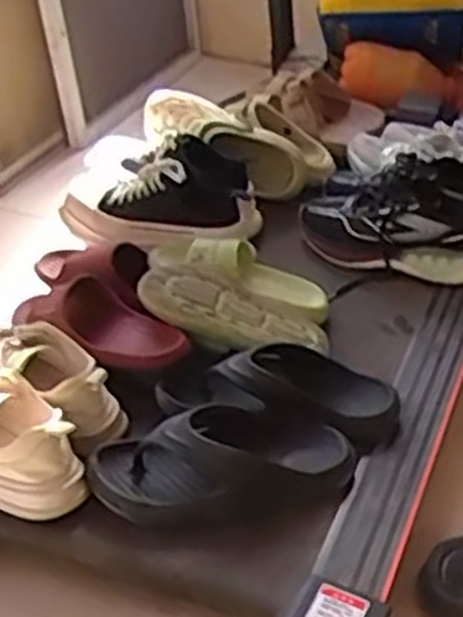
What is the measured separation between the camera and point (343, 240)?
1369 millimetres

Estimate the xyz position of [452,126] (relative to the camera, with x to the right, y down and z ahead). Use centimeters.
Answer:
(38.5, -31.1, 154.1)

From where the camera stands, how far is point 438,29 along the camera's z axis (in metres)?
1.78

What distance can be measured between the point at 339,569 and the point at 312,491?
9.4cm

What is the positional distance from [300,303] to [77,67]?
0.97 metres

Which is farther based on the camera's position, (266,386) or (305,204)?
(305,204)

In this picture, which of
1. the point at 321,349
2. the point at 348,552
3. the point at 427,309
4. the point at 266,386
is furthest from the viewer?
the point at 427,309

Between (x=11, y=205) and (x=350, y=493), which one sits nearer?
(x=350, y=493)

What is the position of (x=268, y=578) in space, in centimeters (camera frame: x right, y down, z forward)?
(3.5, 26.7, 83.2)

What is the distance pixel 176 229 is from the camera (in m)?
1.26

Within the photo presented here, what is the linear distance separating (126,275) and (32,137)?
2.562ft

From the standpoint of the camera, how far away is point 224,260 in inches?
44.93

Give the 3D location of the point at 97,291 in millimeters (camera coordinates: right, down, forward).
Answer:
(-166, -18, 1122)

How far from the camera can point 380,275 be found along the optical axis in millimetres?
1286

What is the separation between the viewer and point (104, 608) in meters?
0.87

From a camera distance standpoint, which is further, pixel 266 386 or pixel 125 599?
pixel 266 386

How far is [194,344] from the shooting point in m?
1.07

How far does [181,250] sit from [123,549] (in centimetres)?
45.9

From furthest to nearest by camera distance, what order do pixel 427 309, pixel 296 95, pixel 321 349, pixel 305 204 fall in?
pixel 296 95
pixel 305 204
pixel 427 309
pixel 321 349

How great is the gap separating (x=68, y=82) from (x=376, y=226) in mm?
908

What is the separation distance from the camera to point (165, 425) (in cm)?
90.4

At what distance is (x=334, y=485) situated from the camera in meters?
0.91

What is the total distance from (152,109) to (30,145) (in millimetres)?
434
